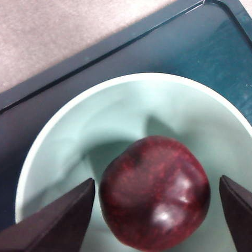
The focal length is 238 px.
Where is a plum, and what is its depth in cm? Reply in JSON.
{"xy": [154, 192], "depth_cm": 10.7}
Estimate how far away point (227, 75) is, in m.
0.192
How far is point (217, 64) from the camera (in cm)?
19.2
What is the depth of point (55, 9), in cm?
17.8
